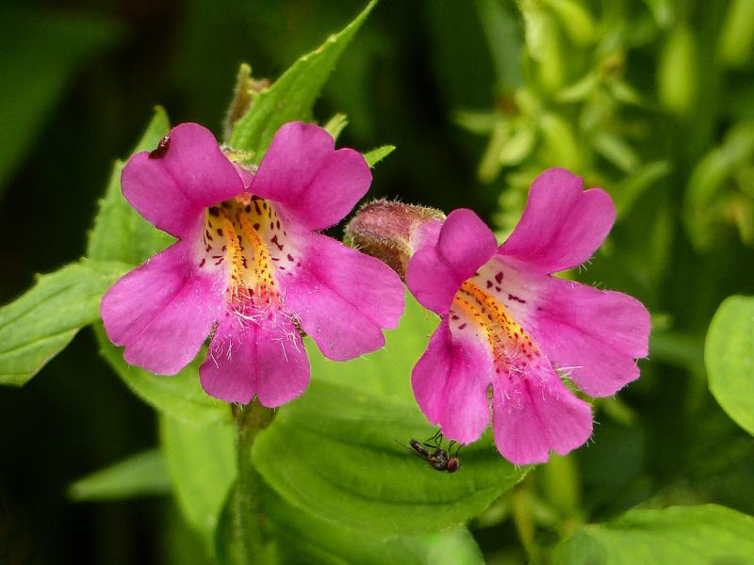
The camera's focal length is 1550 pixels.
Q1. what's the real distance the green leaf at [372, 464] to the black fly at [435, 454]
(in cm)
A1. ~1.2 centimetres

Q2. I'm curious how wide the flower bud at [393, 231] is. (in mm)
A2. I'd put it at 9 millimetres.

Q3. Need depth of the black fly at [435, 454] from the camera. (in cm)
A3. Looks like 17.5 centimetres.

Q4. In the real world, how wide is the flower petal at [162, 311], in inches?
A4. Something like 0.5 inches.

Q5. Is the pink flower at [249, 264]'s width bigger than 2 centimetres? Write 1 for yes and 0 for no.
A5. 1

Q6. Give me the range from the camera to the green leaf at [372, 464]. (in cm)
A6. About 18.5 centimetres from the camera.

